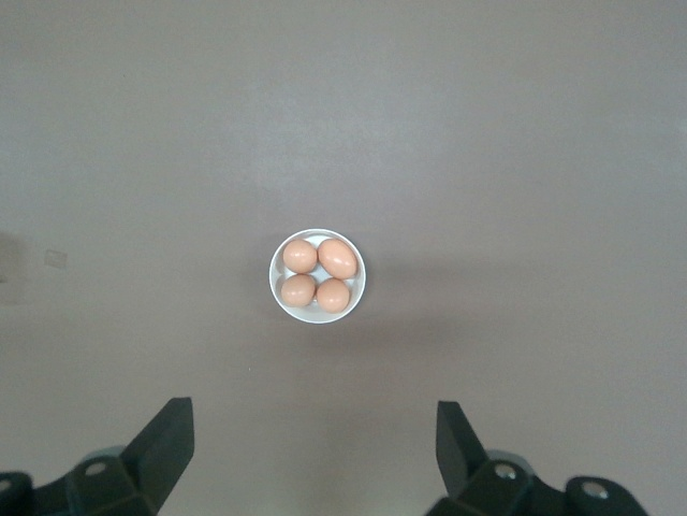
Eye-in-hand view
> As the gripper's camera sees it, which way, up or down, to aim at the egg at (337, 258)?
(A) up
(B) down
A
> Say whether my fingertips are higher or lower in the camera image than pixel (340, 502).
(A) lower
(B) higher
B
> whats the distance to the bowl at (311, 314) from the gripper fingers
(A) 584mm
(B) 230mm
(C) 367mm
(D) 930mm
C
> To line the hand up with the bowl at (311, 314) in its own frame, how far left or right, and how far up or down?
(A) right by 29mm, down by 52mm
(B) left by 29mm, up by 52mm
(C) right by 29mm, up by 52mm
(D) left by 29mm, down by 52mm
D
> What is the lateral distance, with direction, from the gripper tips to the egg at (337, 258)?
right by 4mm
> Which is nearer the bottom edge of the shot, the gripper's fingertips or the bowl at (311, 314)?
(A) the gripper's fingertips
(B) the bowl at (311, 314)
A
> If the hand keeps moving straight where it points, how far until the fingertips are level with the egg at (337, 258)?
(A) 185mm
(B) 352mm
B
